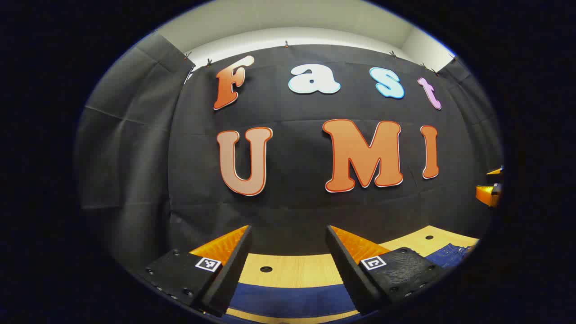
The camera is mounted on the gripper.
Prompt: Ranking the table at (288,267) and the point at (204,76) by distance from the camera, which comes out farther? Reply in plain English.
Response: Of the table at (288,267) and the point at (204,76), the more distant from the viewpoint is the point at (204,76).

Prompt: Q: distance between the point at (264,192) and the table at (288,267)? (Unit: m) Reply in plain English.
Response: Straight-line distance, the point at (264,192) to the table at (288,267): 0.43 m.

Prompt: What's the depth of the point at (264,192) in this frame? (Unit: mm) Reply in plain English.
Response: The point at (264,192) appears at a camera distance of 595 mm.

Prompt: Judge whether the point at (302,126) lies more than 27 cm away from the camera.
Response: Yep

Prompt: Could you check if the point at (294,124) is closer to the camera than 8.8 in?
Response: Nope

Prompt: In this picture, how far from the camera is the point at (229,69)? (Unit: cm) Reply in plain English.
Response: The point at (229,69) lies at roughly 64 cm from the camera.

